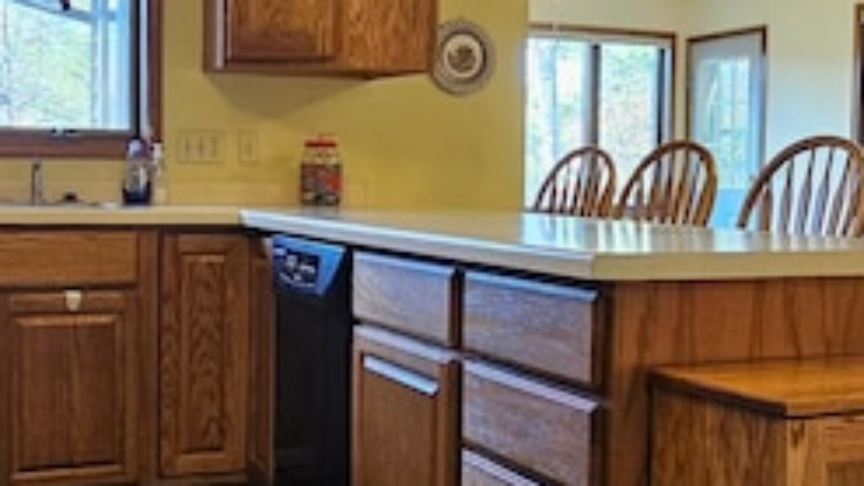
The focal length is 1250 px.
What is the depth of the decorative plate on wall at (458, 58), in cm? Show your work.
Endpoints: (462, 18), (462, 95)
Actual span: about 25.5 cm
Span in the image = 95 - 18 = 77 px
Distance = focal length * actual span / span in the image = 1250 * 25.5 / 77 = 414.0 cm
